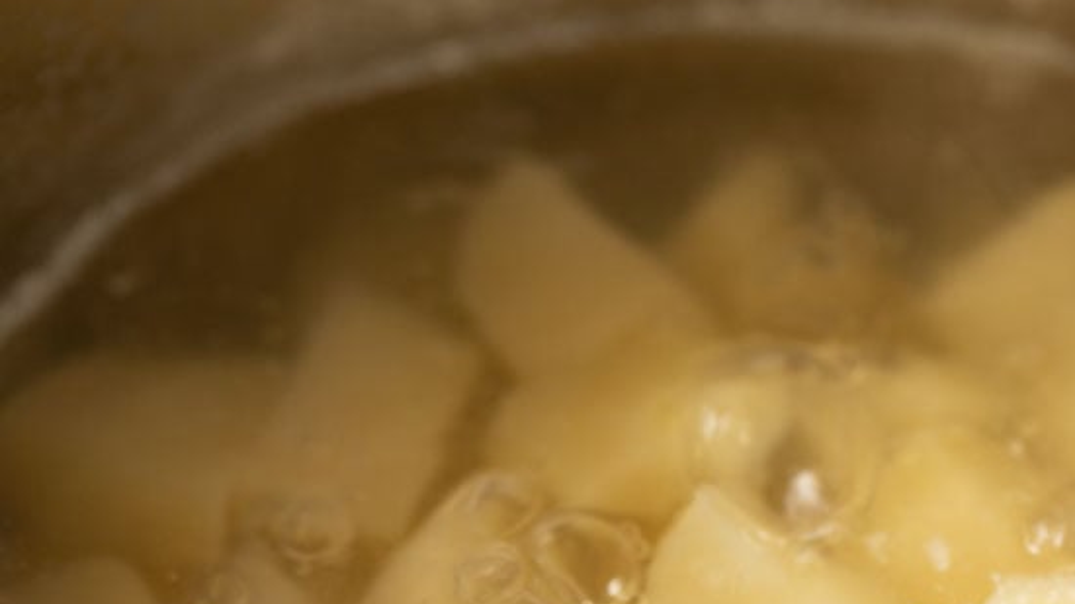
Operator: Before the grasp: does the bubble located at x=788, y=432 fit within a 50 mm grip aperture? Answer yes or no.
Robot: yes
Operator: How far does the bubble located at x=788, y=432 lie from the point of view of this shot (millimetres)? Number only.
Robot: 328
